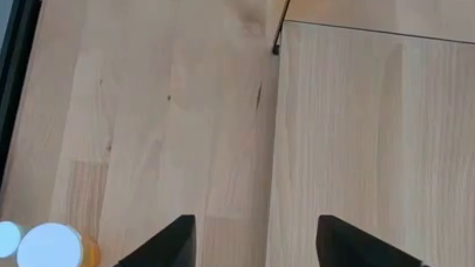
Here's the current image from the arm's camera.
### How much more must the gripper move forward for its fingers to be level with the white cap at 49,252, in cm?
14.0 centimeters from the fingertips.

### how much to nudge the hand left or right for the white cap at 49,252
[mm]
Estimate: 135 millimeters to the left.

